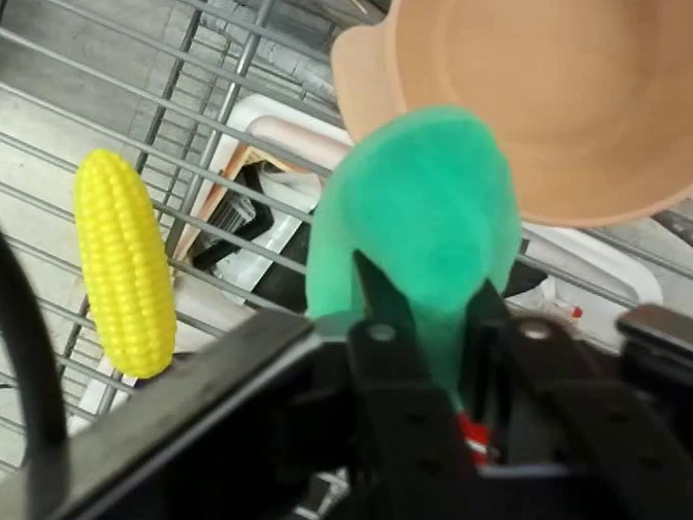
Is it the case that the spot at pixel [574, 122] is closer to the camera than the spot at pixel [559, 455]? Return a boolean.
false
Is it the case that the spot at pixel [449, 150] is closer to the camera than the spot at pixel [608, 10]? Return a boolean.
true
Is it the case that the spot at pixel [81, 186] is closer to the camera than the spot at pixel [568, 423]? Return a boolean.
false
